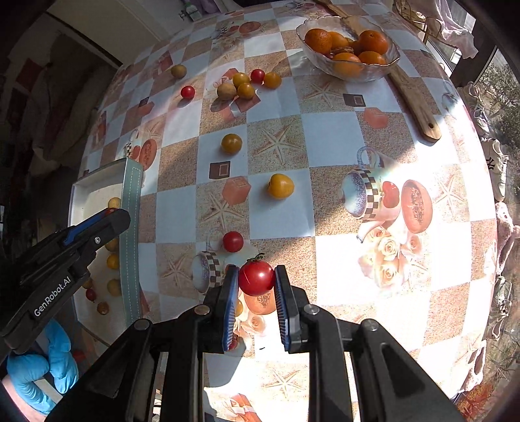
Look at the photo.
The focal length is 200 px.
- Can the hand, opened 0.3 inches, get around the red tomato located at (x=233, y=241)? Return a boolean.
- False
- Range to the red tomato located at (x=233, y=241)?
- Approximately 7.3 inches
